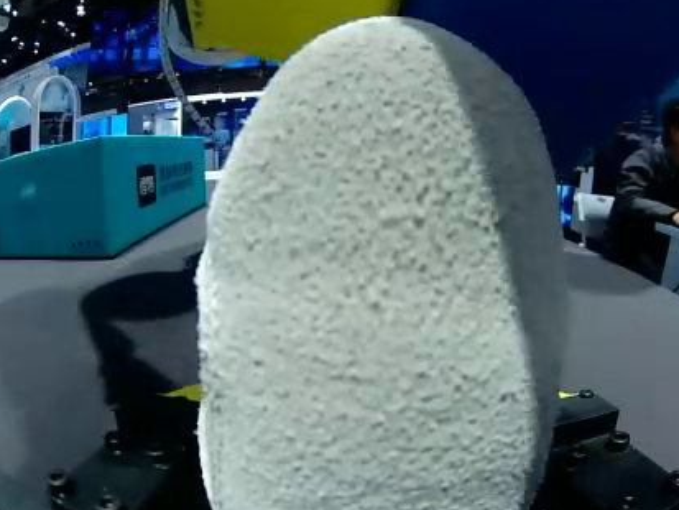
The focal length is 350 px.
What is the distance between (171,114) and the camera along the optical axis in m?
4.77

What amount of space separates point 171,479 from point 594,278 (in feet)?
1.25

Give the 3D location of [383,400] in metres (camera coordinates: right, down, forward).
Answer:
(0.005, 0.019, 0.043)

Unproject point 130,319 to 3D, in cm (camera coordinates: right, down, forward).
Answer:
(-15.5, 4.7, 22.0)

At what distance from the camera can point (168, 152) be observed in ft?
1.58

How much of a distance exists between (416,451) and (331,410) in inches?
0.52

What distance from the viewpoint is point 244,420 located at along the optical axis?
0.05 metres

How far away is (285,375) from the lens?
4.6 centimetres

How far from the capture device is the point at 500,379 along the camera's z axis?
1.66 inches

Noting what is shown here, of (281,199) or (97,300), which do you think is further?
(97,300)

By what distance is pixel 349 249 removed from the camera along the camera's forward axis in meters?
0.04

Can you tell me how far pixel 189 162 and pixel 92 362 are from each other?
0.48 metres

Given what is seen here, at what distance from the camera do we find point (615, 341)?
0.18 m

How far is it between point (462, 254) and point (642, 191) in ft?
4.79

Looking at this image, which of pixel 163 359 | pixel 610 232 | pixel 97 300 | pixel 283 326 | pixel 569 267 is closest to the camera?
pixel 283 326

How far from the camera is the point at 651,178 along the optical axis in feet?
3.03

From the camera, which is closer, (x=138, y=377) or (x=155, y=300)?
(x=138, y=377)

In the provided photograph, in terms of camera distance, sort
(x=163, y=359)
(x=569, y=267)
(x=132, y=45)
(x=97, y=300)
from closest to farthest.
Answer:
(x=163, y=359)
(x=97, y=300)
(x=569, y=267)
(x=132, y=45)

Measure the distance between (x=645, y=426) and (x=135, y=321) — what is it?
1.042 ft

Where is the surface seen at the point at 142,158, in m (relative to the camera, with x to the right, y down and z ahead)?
(-0.269, -0.126, 0.403)

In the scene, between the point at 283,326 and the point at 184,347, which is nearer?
the point at 283,326

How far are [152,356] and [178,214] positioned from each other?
411 mm

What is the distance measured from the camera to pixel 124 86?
14.755 feet
